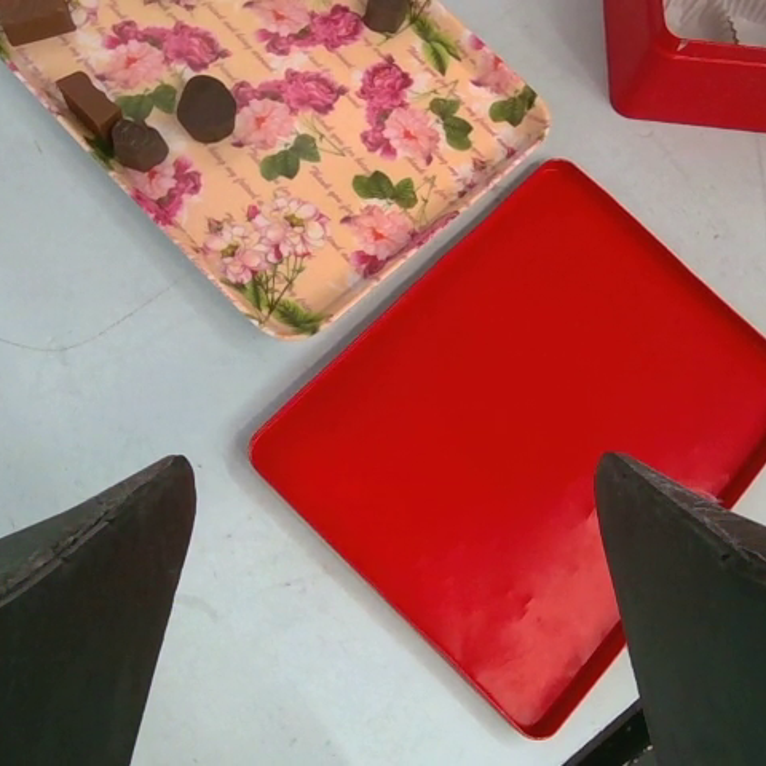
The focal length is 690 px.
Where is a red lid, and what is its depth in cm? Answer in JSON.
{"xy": [556, 355], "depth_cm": 37.5}
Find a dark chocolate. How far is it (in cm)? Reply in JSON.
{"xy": [208, 107], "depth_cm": 36.2}
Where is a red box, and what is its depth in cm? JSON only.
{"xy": [683, 80], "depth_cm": 38.5}
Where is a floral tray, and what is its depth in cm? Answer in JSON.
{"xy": [391, 120], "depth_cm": 39.5}
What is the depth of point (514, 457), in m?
0.357
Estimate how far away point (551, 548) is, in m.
0.348
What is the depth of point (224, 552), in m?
0.329
